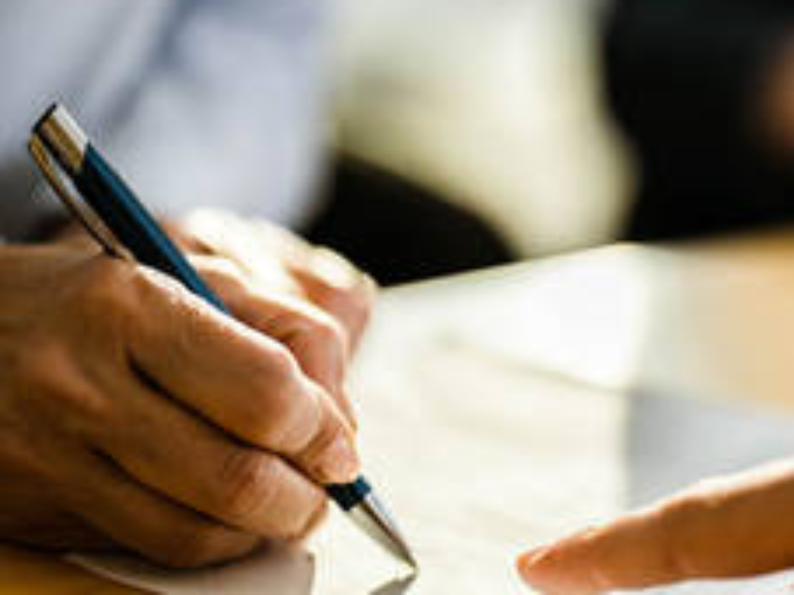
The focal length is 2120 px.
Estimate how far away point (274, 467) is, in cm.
45.0
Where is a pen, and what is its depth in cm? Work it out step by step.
Location: (166, 257)
Edge pixels: (40, 117), (414, 565)
Size in pixels = √((414 - 40)² + (565 - 117)²) = 584 px
Real size ≈ 12.8 cm
Distance = focal length × real size / size in pixels = 2120 × 12.8 / 584 = 46.5 cm
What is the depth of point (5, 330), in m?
0.466
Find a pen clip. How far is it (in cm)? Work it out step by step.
Location: (75, 201)
Edge pixels: (29, 138), (120, 257)
Size in pixels = √((120 - 29)² + (257 - 138)²) = 150 px
Real size ≈ 3.2 cm
Distance = focal length × real size / size in pixels = 2120 × 3.2 / 150 = 45.2 cm
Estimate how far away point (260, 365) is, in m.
0.441
